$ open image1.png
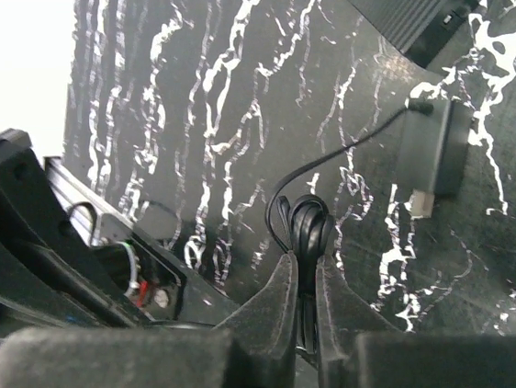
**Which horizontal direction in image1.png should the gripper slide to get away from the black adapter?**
Left.

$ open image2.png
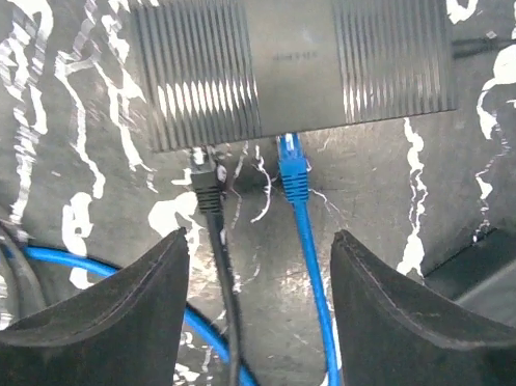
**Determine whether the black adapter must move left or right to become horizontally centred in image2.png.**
Left.

